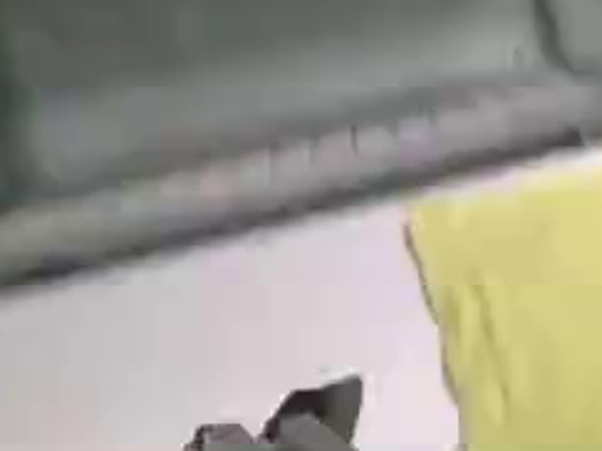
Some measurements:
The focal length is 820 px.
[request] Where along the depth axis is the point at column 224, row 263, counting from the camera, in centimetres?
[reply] I'd estimate 62.8 cm.
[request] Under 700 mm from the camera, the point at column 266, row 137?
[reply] No
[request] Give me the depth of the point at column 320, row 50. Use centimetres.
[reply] 141.6 cm or so.
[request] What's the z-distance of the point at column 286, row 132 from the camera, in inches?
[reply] The depth is 52.1 in.
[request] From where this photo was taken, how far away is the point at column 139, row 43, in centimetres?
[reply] 142.3 cm.
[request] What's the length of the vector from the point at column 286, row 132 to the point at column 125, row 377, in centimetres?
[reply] I get 86.7 cm.
